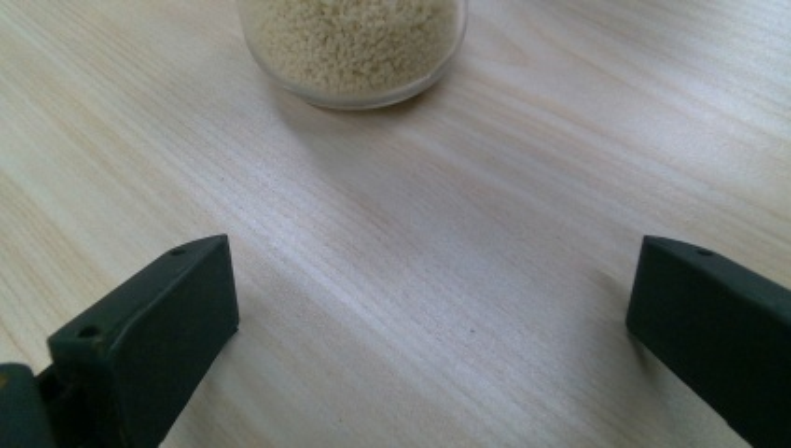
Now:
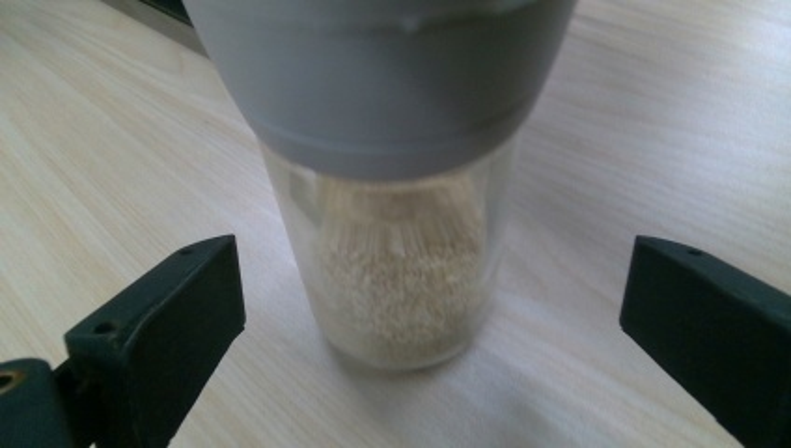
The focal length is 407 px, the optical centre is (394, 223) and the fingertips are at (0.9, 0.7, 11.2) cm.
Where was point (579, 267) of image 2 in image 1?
[566, 39]
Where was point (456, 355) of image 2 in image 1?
[413, 102]
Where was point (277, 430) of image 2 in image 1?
[205, 180]
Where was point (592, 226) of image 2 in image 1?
[586, 6]
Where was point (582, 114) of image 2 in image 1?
out of view
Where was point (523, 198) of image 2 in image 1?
out of view
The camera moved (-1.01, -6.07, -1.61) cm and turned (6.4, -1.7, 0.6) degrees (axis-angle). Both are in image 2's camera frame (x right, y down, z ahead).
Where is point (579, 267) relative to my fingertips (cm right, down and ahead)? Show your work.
Match in image 1: (566, 39)
Lens distortion: small
Corrected for the turn = (566, 39) rotated by (-6.4, 1.7, -0.6) degrees = (571, 88)
Disparity in y = 88 - 267 = -179 px
Pixels from centre = 88 - 223 = -135 px
Depth = (focal length × move down - pixels from centre × move ahead) / disparity = (407 × (-6.07) - (-135) × (-1.61)) / (-179) = (-2470.49 - 217.35) / (-179) = -2687.84 / (-179) = 15.0 cm
Right of the camera = (x - centre x) × depth / focal length = (579 - 394) × 15.0 / 407 = 6.8 cm
Down from the camera = (y - centre y) × depth / focal length = (267 - 223) × 15.0 / 407 = 1.6 cm
From the fingertips = (right, down, depth) - fingertips = (6.8, 1.6, 15.0) - (0.9, 0.7, 11.2) = (5.9, 0.9, 3.8) cm
Between the fingers? no
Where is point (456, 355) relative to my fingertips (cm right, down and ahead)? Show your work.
Match in image 1: (413, 102)
Lens distortion: small
Corrected for the turn = (413, 102) rotated by (-6.4, 1.7, -0.6) degrees = (423, 150)
Disparity in y = 150 - 355 = -205 px
Pixels from centre = 150 - 223 = -73 px
Depth = (focal length × move down - pixels from centre × move ahead) / disparity = (407 × (-6.07) - (-73) × (-1.61)) / (-205) = (-2470.49 - 117.53) / (-205) = -2588.02 / (-205) = 12.6 cm
Right of the camera = (x - centre x) × depth / focal length = (456 - 394) × 12.6 / 407 = 1.9 cm
Down from the camera = (y - centre y) × depth / focal length = (355 - 223) × 12.6 / 407 = 4.1 cm
From the fingertips = (right, down, depth) - fingertips = (1.9, 4.1, 12.6) - (0.9, 0.7, 11.2) = (1.0, 3.4, 1.4) cm
Between the fingers? no
